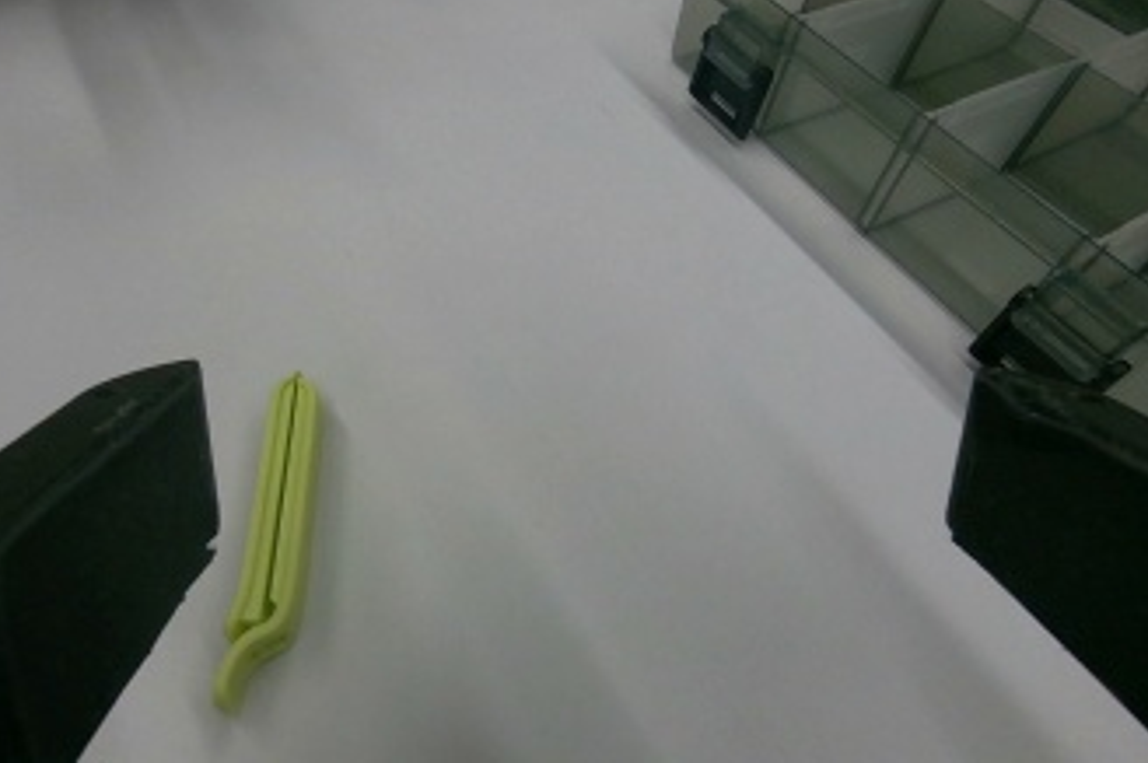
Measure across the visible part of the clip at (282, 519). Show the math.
Real size ≈ 5.9 cm
Opposite edges: (251, 681), (310, 383)
Size in the image = sqrt((310 - 251)^2 + (681 - 383)^2) = 304 px
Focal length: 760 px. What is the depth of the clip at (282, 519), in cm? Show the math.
Distance from the camera = focal length * real size / size in the image = 760 * 5.9 / 304 = 14.8 cm
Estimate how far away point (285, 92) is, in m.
0.24
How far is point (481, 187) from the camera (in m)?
0.22
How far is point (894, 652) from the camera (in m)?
0.15
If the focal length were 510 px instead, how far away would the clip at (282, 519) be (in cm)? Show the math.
Distance from the camera = focal length * real size / size in the image = 510 * 5.9 / 304 = 9.9 cm
